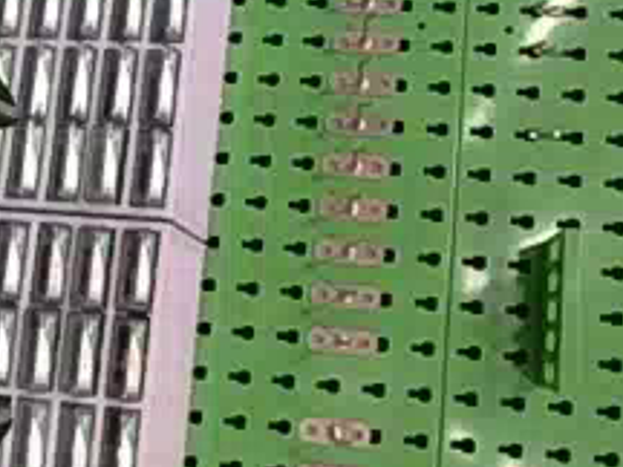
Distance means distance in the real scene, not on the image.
pixel (108, 304) distance from pixel (177, 30): 10.5 inches.
distance from camera to pixel (503, 59): 29.2 inches.
pixel (177, 30) compared to pixel (402, 307), nearer: Pixel (177, 30).
farther from lens, pixel (27, 203) or pixel (246, 197): Pixel (246, 197).
proximity winner pixel (327, 327) vs pixel (108, 304): Pixel (108, 304).
pixel (27, 203) to pixel (402, 307) straight line: 15.9 inches.
3D distance between pixel (246, 197) and pixel (327, 327): 7.0 inches.
